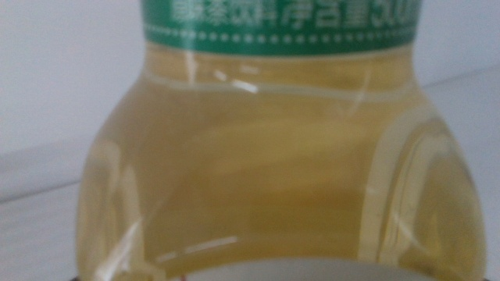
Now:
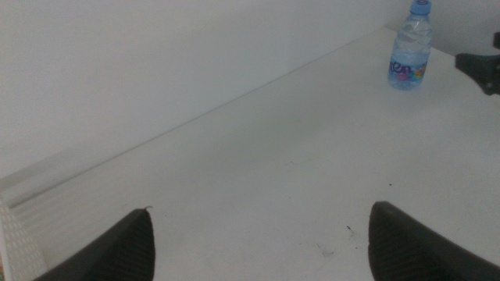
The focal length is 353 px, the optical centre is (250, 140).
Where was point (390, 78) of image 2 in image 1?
out of view
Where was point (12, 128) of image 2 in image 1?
out of view
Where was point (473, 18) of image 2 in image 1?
out of view
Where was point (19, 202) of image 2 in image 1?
out of view
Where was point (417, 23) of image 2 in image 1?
out of view
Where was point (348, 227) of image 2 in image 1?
out of view
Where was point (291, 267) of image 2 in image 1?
out of view
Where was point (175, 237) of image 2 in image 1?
out of view
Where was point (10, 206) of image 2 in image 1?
out of view
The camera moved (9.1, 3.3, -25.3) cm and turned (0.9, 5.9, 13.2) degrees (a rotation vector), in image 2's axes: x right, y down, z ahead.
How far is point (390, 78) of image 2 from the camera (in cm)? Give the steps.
Match in image 1: out of view, so can't triangulate
Depth by eye ≈ 68.2 cm
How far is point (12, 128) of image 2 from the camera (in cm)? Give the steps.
Match in image 1: out of view, so can't triangulate
Depth by eye ≈ 51.7 cm
